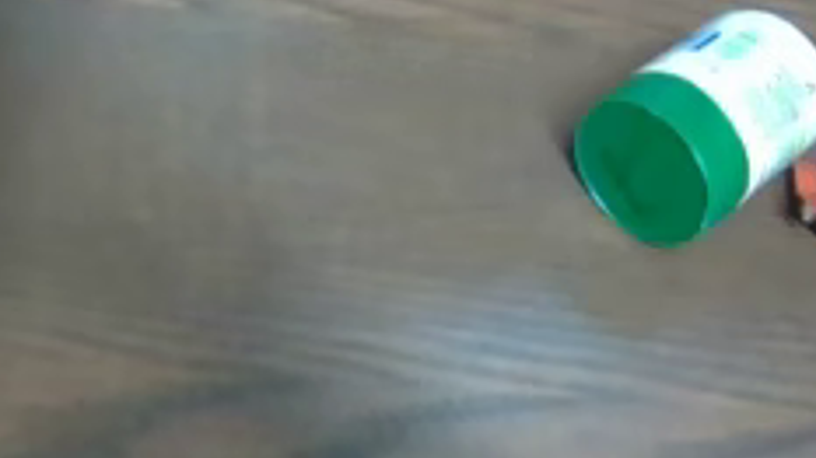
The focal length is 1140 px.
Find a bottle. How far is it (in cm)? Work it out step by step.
Position in the image: (716, 113)
Endpoints: (606, 207), (808, 40)
Apparent size = √((808 - 606)² + (207 - 40)²) = 262 px
Physical size ≈ 10.2 cm
Distance = focal length · physical size / apparent size = 1140 · 10.2 / 262 = 44.4 cm
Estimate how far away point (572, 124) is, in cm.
49.8
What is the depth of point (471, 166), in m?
0.48
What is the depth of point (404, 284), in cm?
45.0
